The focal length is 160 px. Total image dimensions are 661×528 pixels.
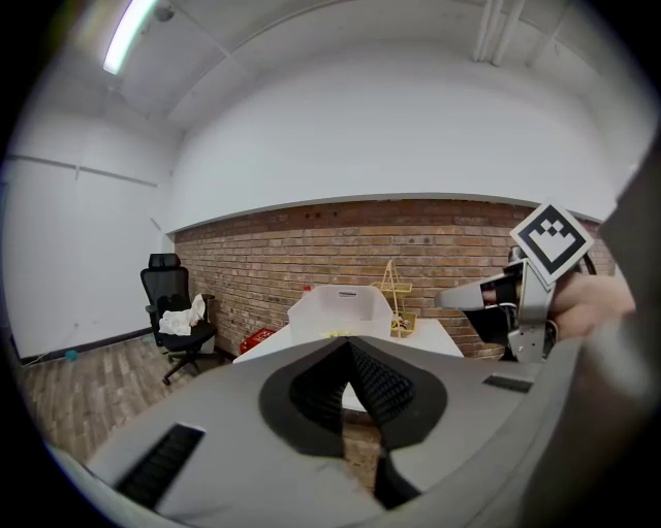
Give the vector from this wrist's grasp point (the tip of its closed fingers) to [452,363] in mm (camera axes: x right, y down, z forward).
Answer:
(47, -2, -52)

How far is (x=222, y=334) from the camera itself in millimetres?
1262

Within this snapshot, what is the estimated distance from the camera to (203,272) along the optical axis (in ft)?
4.372

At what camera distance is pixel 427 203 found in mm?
781

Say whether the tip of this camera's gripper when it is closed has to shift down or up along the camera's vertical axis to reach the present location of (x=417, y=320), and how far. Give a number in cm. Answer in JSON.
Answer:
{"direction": "down", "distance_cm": 28.3}

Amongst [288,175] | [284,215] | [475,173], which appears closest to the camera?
[475,173]

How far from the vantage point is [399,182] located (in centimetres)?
69.2

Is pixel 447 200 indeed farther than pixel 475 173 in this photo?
Yes

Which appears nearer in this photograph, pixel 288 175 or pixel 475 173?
pixel 475 173

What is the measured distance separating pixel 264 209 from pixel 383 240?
0.799 meters

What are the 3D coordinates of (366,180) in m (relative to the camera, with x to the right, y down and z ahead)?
(0.127, -0.400, 0.735)

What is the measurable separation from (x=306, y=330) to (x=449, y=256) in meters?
0.807

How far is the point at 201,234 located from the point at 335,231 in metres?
1.540

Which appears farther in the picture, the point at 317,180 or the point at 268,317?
the point at 268,317

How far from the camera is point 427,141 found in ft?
2.104

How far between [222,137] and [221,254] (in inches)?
47.04

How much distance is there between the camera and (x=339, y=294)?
66.6cm

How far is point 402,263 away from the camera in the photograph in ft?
2.699

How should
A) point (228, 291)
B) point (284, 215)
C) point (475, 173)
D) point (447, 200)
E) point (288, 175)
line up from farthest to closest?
point (228, 291) > point (284, 215) > point (288, 175) > point (447, 200) > point (475, 173)

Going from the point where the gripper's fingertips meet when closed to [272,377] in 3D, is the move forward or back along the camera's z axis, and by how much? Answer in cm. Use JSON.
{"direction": "back", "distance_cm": 5.5}

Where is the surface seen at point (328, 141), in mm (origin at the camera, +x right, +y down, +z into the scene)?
(-71, -696, 786)

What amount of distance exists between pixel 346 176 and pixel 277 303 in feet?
3.093

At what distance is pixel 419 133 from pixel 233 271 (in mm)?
1647

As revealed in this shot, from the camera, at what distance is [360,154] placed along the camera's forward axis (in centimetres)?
73.8

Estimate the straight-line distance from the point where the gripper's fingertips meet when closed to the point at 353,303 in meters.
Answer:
0.566

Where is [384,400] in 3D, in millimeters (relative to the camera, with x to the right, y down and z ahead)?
(23, 75, 64)

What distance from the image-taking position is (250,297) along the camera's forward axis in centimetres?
112.5
